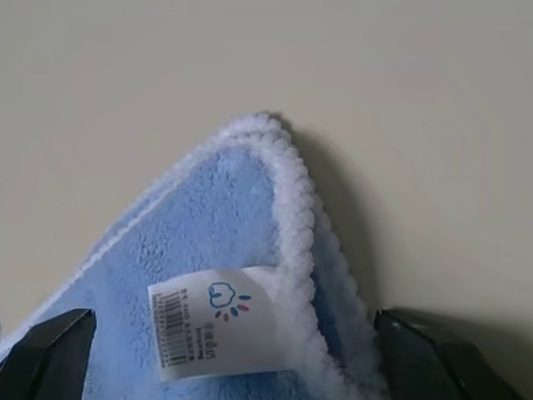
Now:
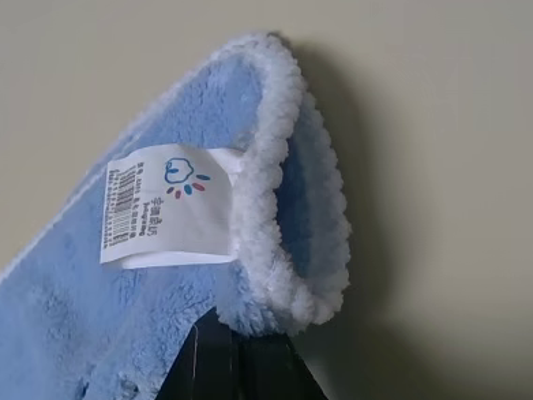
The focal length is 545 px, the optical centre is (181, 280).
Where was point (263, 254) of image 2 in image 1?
moved
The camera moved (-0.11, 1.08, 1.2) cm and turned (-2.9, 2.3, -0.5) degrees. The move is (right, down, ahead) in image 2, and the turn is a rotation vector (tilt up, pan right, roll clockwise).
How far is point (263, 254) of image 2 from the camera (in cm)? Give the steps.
Match in image 1: it moved, so can't triangulate
Depth by eye: about 11.3 cm
